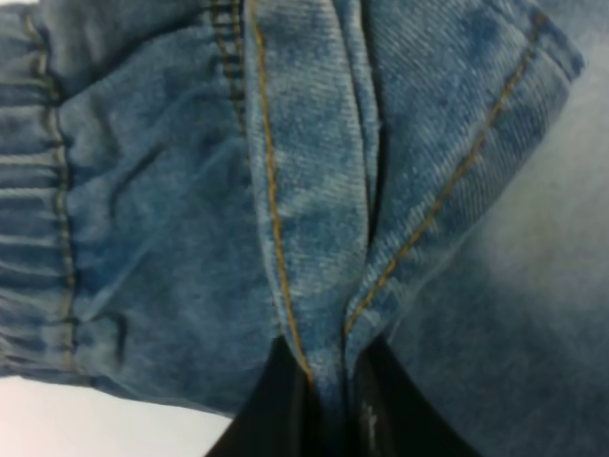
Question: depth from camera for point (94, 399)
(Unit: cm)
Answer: 22.5 centimeters

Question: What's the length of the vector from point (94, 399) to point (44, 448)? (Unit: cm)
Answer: 2.7 centimeters

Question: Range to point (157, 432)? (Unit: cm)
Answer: 23.3 centimeters

